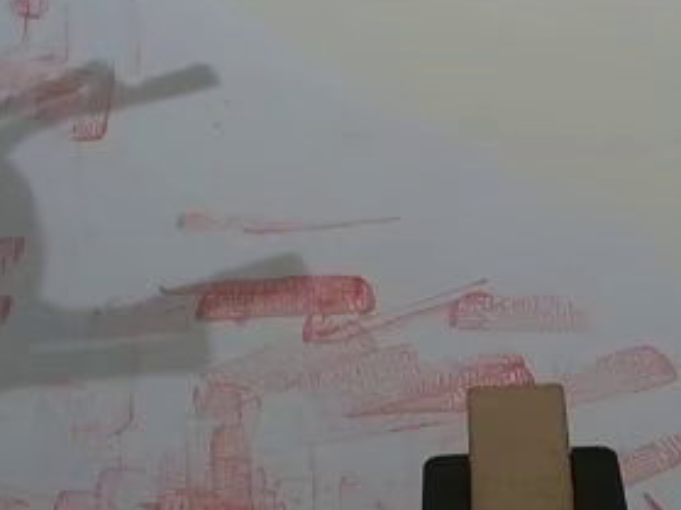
* **est. distance pixel <111, 274> to the paper at <208, 359>:** 3.8 cm
* **camera depth of pixel <347, 438>:** 21.3 cm
* **range to the paper at <208, 359>:** 23.0 cm
* **Euclidean pixel <259, 276>–pixel <123, 438>:** 5.2 cm
* **viewer distance to pixel <255, 355>:** 23.0 cm
